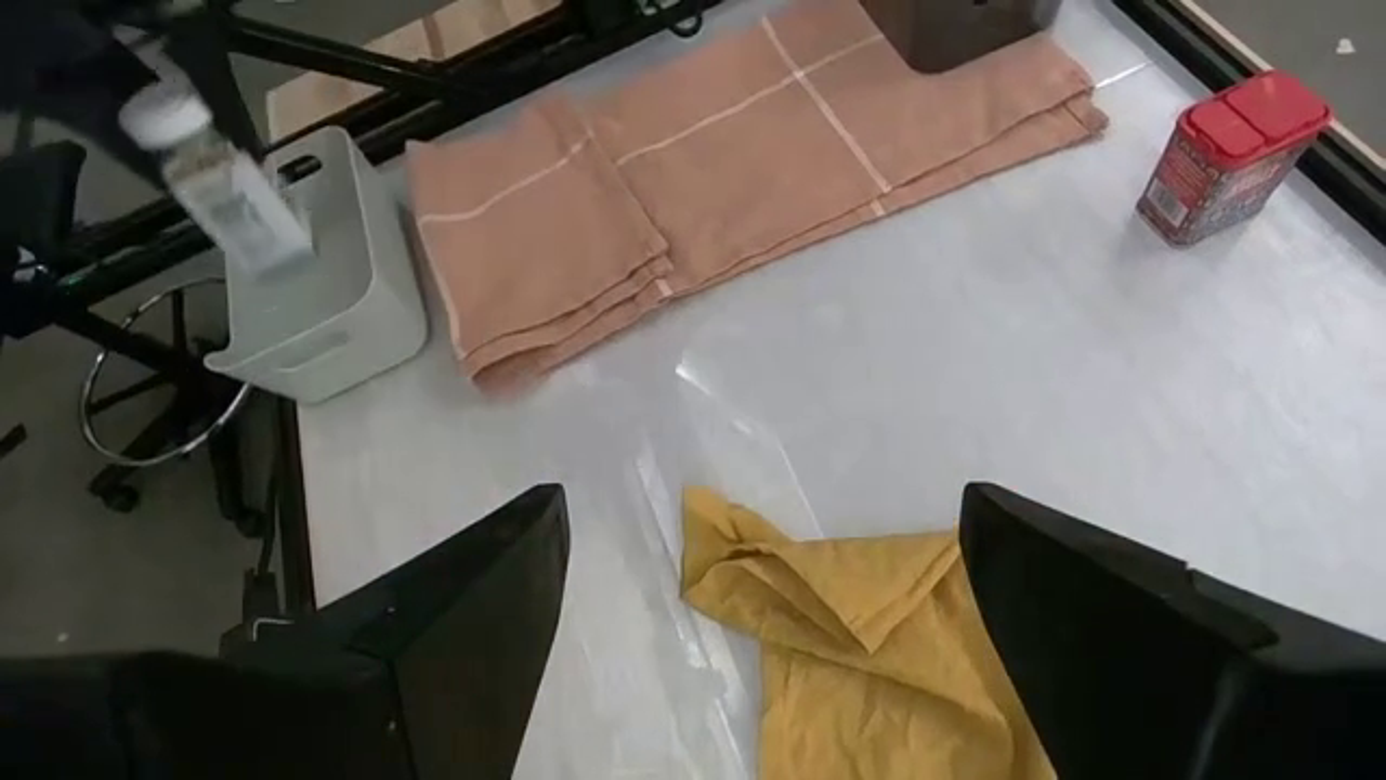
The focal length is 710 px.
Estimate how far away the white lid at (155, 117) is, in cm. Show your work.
True size ~ 3.9 cm
Endpoints: (125, 133), (197, 97)
Size in the image = sqrt((197 - 125)**2 + (133 - 97)**2) = 80 px
Distance from the camera = focal length * true size / size in the image = 710 * 3.9 / 80 = 34.6 cm
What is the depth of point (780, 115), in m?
0.570
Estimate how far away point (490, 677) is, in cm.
7.7
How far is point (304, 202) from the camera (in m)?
0.612
